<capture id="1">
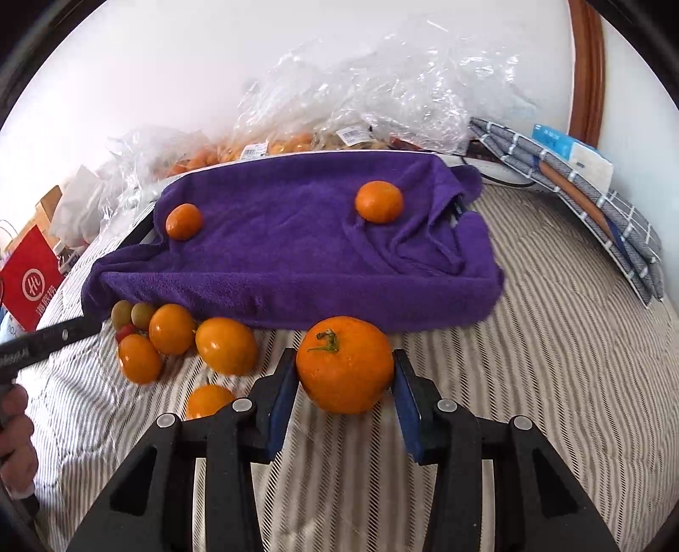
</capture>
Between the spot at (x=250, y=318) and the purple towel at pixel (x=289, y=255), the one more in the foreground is the spot at (x=250, y=318).
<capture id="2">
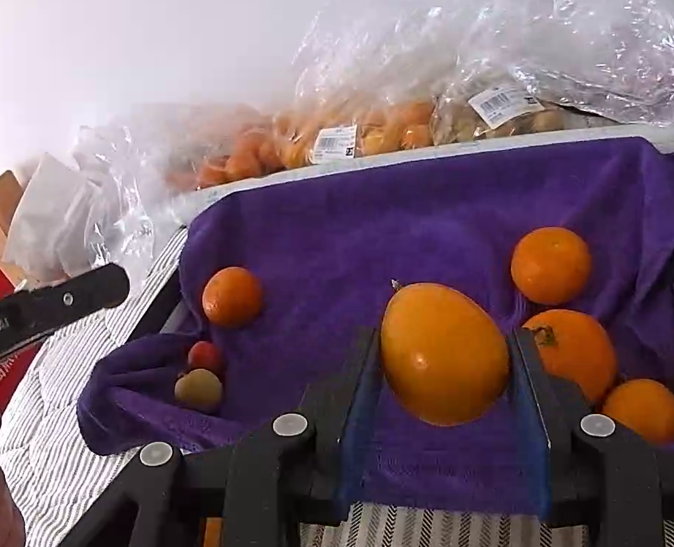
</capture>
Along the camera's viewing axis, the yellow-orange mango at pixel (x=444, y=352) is 0.102 metres out.
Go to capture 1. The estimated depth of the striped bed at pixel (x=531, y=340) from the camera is 0.135 metres.
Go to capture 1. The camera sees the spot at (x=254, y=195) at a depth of 0.278 metres.
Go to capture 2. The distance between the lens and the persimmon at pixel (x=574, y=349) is 0.143 metres.
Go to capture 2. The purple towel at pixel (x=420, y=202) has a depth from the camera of 0.302 metres.
